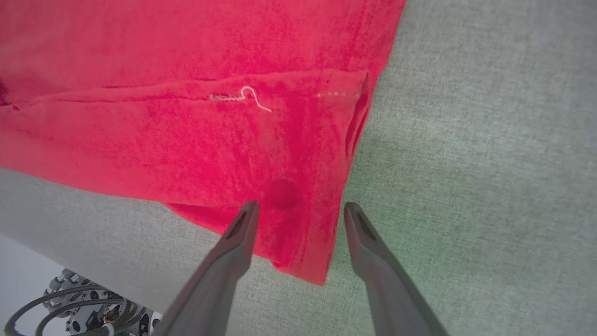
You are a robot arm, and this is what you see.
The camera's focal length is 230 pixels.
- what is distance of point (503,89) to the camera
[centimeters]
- 9.8 centimeters.
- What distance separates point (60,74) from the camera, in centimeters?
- 14.1 centimeters.
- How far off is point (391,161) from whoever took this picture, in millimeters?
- Looks like 109 millimeters.
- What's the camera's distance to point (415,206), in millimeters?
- The depth is 108 millimeters.
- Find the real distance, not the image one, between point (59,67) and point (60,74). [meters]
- About 0.005 meters, straight-line.
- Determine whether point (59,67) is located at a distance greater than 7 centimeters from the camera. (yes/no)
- Yes.
